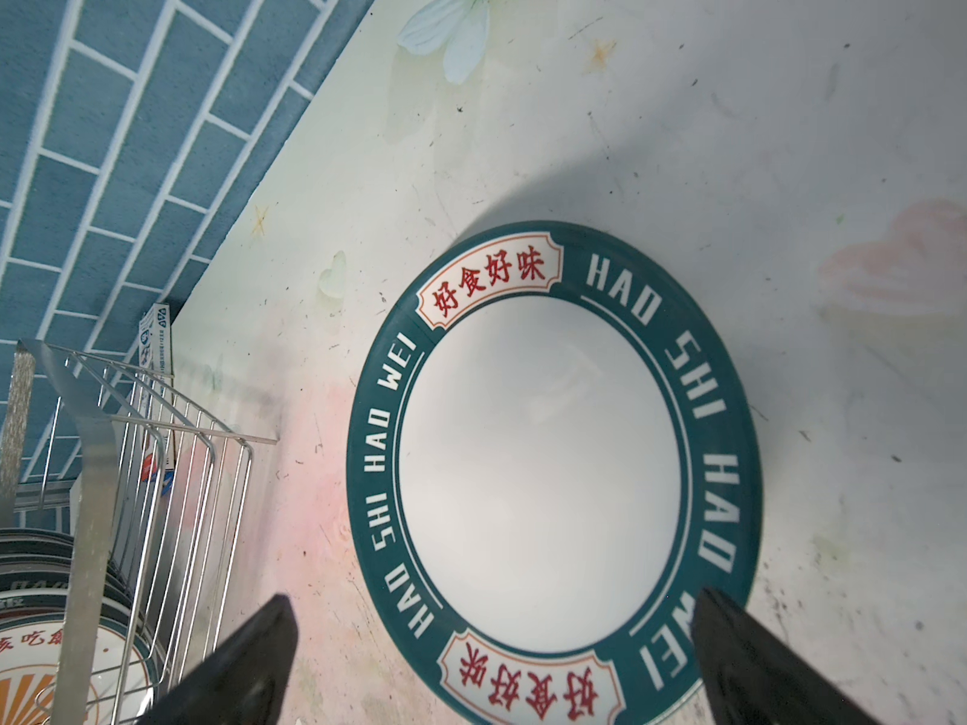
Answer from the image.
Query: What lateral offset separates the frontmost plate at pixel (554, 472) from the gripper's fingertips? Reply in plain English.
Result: Measured left/right from the fingertips, the frontmost plate at pixel (554, 472) sits 2.9 centimeters to the right.
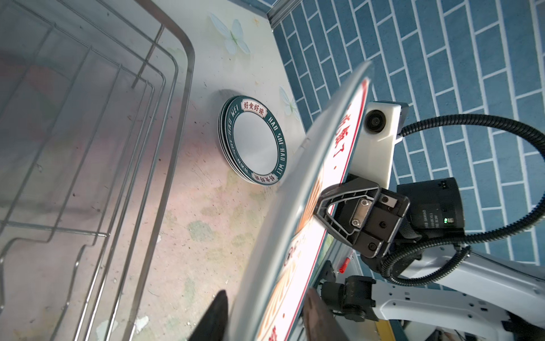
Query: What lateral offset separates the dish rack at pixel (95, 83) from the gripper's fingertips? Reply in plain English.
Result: Measured left/right from the fingertips, the dish rack sits 20.9 centimeters to the left.
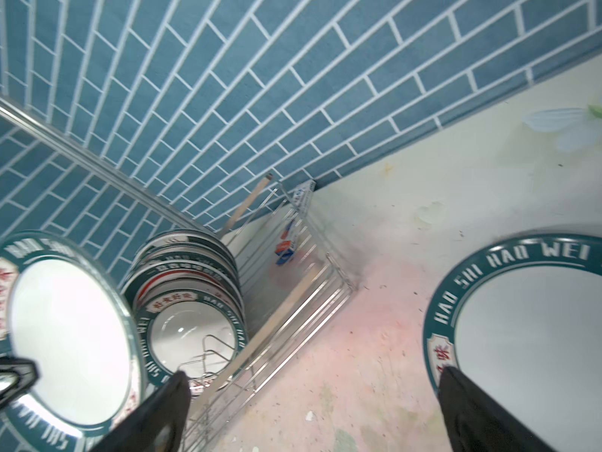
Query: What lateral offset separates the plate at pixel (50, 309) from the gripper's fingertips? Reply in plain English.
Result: Measured left/right from the fingertips, the plate at pixel (50, 309) sits 20.2 centimeters to the left.
